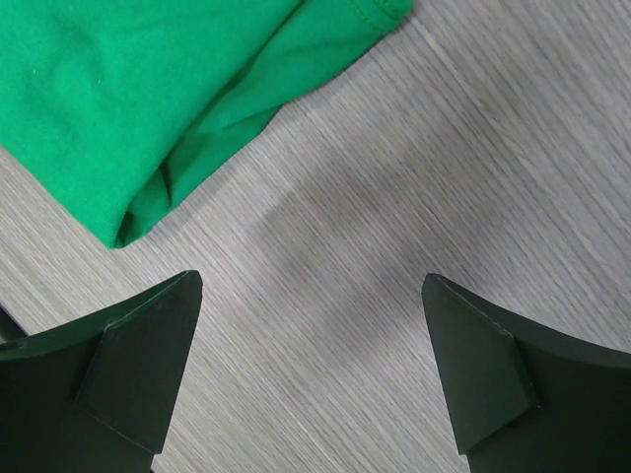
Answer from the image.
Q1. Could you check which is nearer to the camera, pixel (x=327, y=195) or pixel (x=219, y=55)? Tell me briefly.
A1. Checking pixel (x=327, y=195) against pixel (x=219, y=55), the one with less depth is pixel (x=219, y=55).

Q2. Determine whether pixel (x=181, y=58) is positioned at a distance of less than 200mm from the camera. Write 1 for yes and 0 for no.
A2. 1

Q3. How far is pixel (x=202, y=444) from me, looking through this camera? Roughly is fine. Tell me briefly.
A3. In camera coordinates, pixel (x=202, y=444) has a depth of 237mm.

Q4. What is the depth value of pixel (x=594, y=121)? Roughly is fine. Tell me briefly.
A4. In camera coordinates, pixel (x=594, y=121) has a depth of 146mm.

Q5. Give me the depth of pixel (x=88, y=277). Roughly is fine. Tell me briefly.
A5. Pixel (x=88, y=277) has a depth from the camera of 220mm.

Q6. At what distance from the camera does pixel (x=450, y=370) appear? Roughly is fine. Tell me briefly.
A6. The distance between the lens and pixel (x=450, y=370) is 121mm.

